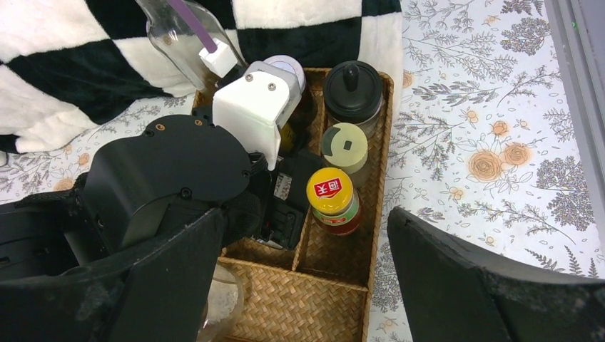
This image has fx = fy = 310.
Quick one: depth of the black-capped jar at pixel (354, 82)? In cm, please. 30.4 cm
Estimate the camera's range to the small bottle at pixel (334, 201). In cm, please. 24.2 cm
the black-capped jar at pixel (354, 82) how wide
In cm, please. 6.3 cm
